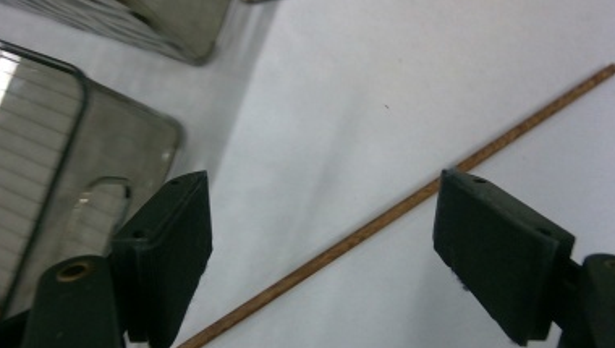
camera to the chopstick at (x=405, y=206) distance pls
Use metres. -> roughly 0.171 metres
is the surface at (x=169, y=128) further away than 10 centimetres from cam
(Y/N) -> Y
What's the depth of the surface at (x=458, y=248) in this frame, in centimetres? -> roughly 9.0 centimetres
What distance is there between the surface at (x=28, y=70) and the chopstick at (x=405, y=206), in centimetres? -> roughly 22.8 centimetres
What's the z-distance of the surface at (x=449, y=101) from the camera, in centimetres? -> roughly 17.4 centimetres
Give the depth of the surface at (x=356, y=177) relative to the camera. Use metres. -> roughly 0.177 metres
